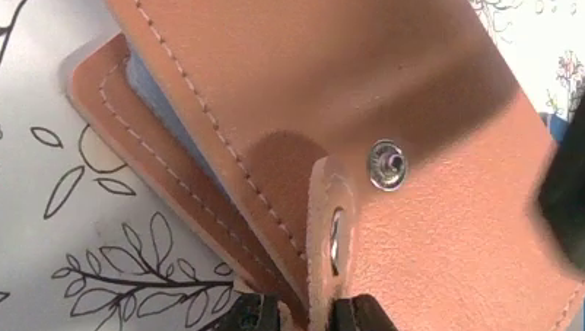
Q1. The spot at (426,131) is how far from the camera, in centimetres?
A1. 11.3 cm

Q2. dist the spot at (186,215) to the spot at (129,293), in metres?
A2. 0.015 m

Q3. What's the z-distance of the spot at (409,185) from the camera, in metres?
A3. 0.110 m

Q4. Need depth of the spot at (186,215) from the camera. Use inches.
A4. 4.1 in

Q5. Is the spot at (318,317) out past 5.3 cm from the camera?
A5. yes

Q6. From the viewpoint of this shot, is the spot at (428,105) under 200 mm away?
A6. yes

